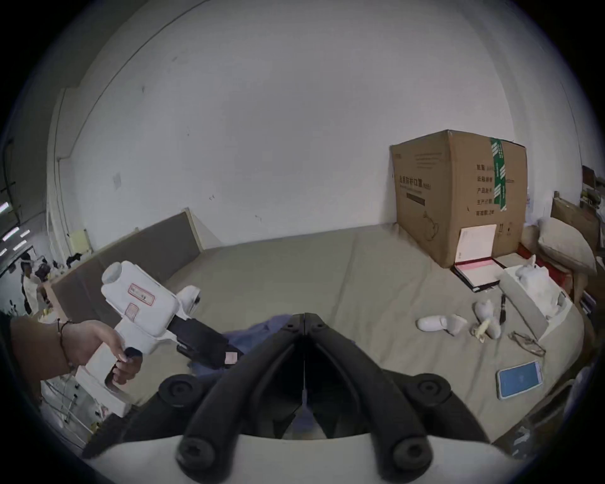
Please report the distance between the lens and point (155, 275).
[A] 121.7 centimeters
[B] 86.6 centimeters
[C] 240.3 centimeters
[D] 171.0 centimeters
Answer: B
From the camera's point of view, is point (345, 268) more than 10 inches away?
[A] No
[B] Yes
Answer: B
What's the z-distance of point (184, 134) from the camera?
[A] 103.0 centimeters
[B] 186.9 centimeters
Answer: A
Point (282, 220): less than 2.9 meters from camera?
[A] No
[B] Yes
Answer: B
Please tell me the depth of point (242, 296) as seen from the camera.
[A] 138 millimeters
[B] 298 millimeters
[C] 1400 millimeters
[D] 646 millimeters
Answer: D
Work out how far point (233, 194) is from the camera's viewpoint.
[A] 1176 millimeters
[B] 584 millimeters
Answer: A
